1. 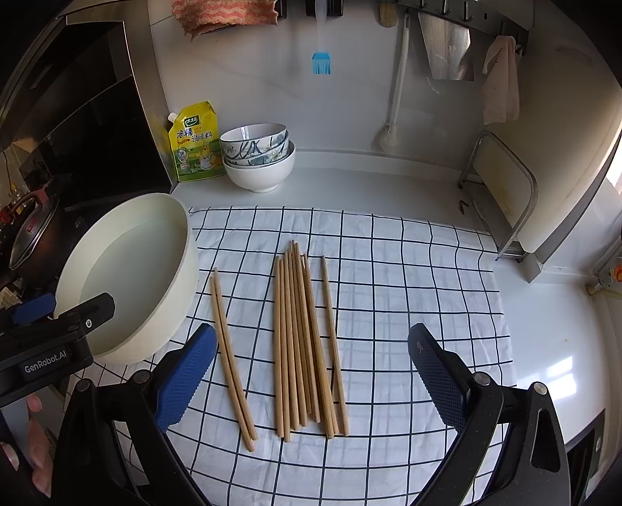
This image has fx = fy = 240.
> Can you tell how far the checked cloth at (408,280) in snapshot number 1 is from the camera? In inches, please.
12.6 inches
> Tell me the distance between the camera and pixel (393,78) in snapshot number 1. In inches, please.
12.5 inches
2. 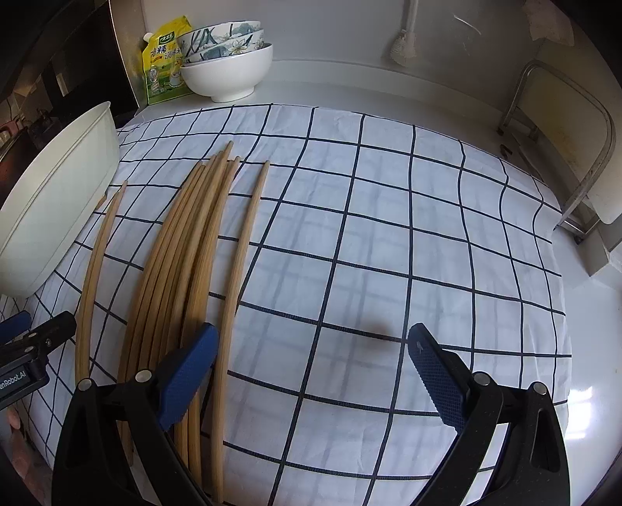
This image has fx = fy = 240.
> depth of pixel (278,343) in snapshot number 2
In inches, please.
4.7 inches
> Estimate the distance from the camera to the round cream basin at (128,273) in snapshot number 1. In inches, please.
11.9 inches
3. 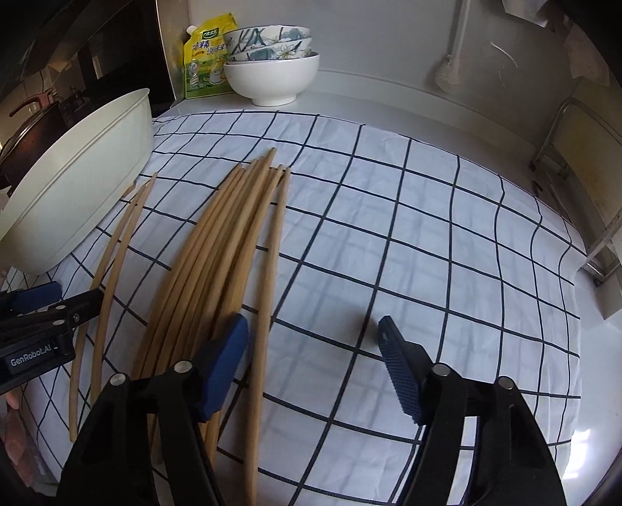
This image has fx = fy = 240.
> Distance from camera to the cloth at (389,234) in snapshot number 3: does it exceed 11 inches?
No
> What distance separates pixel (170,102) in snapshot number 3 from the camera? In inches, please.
13.0 inches
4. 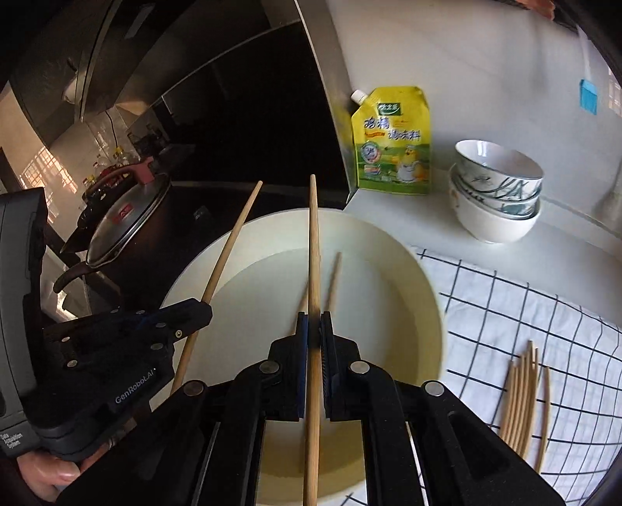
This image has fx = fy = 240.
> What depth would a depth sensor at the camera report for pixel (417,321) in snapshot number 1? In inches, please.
11.2 inches
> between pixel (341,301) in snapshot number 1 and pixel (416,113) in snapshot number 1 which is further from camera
Pixel (416,113) in snapshot number 1
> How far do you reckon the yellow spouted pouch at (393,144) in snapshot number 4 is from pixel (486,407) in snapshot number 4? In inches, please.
14.4 inches
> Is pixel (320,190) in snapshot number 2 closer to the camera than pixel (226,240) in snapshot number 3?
No
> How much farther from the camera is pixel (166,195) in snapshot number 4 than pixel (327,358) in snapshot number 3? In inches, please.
6.2 inches
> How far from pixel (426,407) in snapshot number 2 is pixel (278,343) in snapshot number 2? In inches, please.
3.4 inches
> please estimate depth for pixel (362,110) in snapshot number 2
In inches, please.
9.9 inches
